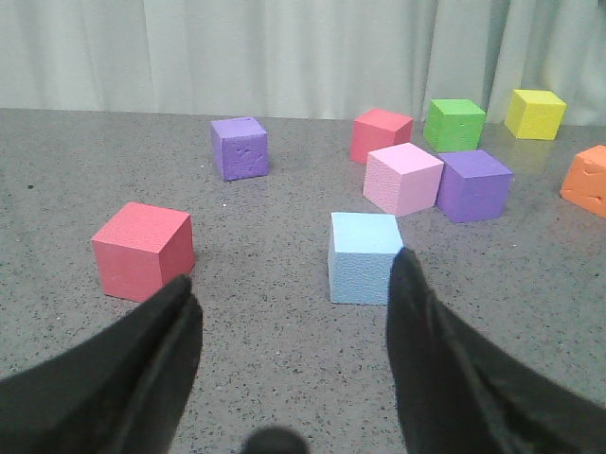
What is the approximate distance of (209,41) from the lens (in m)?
0.72

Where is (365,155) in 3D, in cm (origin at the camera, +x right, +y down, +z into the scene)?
(8.5, -6.9, 63.7)

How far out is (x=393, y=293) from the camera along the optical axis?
4.54 inches

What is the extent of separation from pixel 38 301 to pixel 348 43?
545 mm

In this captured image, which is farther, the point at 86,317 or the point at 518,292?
the point at 518,292

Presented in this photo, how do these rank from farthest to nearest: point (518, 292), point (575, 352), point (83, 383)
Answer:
point (518, 292), point (575, 352), point (83, 383)

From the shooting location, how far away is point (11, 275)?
429 mm

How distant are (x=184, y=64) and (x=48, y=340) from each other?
0.49 m

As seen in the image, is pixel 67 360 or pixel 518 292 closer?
pixel 67 360

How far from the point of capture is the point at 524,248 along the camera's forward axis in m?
0.49

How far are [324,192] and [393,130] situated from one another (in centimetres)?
12.1

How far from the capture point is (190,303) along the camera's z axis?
0.345 ft

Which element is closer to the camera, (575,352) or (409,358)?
(409,358)

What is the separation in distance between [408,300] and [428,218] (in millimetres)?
448

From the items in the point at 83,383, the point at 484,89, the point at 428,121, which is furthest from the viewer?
the point at 484,89

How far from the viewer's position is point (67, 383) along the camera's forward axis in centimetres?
6.8

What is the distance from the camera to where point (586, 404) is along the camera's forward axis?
6.9cm

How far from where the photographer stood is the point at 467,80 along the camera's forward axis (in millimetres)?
747

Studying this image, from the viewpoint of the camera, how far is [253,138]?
572mm

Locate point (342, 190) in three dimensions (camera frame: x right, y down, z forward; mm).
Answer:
(48, -20, 583)

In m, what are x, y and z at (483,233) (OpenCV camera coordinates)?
(0.198, 0.030, 0.515)

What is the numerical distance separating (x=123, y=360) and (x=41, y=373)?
1.2cm

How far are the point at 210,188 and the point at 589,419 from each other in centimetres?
53.6
